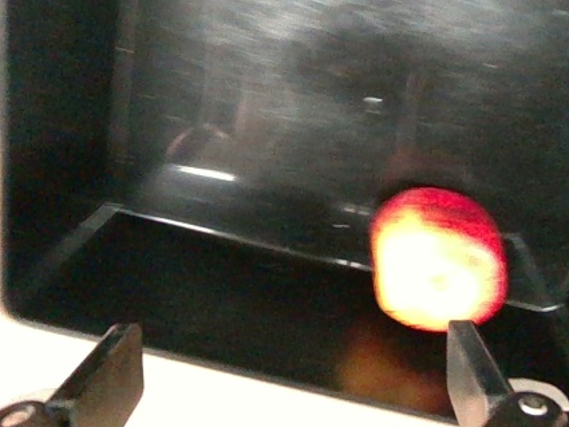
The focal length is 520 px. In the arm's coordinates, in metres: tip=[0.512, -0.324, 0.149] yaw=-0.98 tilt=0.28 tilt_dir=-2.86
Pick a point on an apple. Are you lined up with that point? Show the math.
Apple: pixel (438, 252)
Spot straight below the gripper: (335, 150)
Offset right in the image ~ 0.056 m
Offset up in the image ~ -0.031 m
Image right, in the arm's axes = (cos(yaw), sin(yaw)) = (cos(-0.98), sin(-0.98)) = (0.557, -0.830)
Image up, in the arm's axes = (-sin(yaw), cos(yaw)) = (0.830, 0.557)
Move = offset right * image right + offset up * image up = 0.056 * (0.557, -0.830) + (-0.031) * (0.830, 0.557) = (0.005, -0.064) m
Goal = tip + move = (0.512, -0.324) + (0.005, -0.064) = (0.517, -0.388) m
Distance to move = sqrt(0.005**2 + (-0.064)**2) = 0.064 m
Lined up (within 0.02 m)? 0.064 >= 0.02, so no
